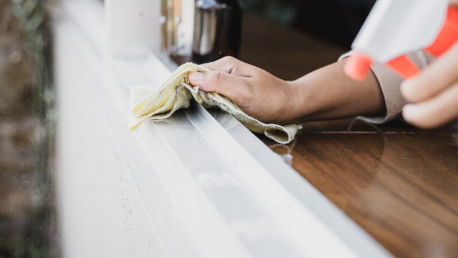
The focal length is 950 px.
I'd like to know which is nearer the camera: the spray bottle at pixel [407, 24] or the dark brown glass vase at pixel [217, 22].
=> the spray bottle
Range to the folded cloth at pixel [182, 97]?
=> about 125.2 centimeters
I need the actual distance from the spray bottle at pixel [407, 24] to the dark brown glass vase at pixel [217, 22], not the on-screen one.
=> about 79.3 centimeters
